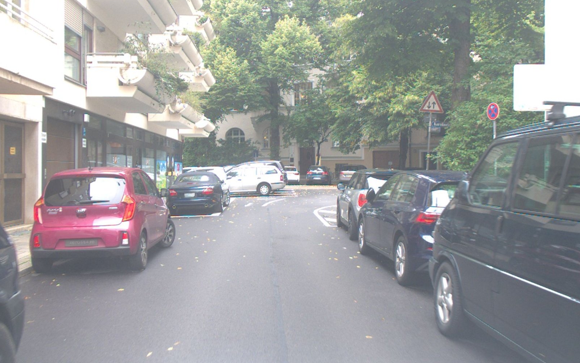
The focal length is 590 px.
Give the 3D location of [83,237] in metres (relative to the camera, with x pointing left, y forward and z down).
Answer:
(2.90, 8.20, 0.75)

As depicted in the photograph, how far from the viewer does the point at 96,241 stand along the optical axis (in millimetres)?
8216

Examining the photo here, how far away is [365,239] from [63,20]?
31.4 ft

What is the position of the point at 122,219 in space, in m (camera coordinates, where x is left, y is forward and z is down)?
(2.39, 8.32, 0.51)

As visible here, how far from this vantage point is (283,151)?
57.0 m

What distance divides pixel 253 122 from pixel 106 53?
3897 cm

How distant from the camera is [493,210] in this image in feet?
15.9

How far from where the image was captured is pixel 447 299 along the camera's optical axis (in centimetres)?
551

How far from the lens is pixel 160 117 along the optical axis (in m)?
24.8

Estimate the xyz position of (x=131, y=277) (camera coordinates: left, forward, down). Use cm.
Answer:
(221, 813, 127)

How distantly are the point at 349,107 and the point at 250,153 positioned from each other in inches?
482

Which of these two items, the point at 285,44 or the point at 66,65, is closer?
the point at 66,65

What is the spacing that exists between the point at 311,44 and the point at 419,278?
3615 centimetres

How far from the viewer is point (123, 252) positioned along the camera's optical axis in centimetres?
823

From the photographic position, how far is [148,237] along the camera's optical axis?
8.88 meters

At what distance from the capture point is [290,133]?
48.3 meters

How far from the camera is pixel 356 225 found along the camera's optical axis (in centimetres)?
1199

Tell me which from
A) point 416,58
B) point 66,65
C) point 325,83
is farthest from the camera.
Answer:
point 325,83

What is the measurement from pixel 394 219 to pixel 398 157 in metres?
44.5

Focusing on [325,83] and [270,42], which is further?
[325,83]

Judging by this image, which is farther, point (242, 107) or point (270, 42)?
point (242, 107)

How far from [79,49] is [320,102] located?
30.5 m

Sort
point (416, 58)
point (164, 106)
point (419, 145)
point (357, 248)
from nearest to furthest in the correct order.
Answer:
point (357, 248) → point (416, 58) → point (164, 106) → point (419, 145)
